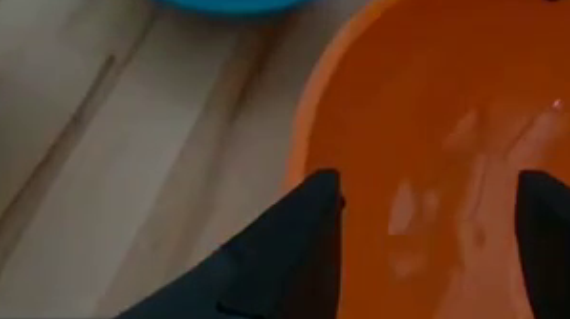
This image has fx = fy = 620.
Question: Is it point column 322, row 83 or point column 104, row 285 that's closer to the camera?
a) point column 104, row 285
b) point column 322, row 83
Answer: b)

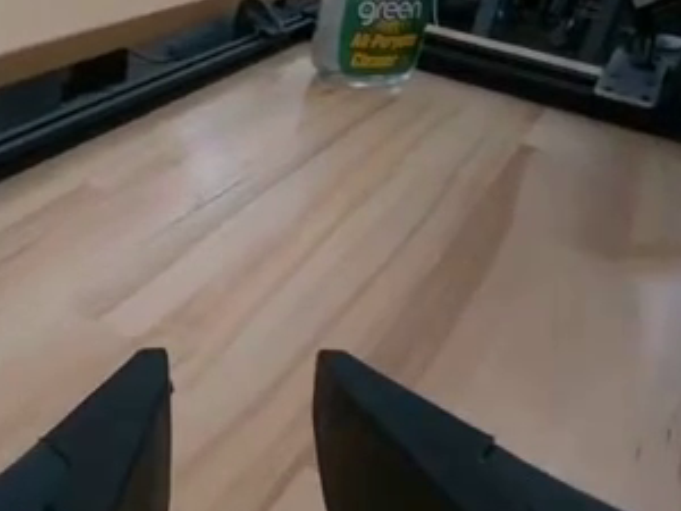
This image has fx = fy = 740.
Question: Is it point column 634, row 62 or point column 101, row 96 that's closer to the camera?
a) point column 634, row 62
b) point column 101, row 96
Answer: b)

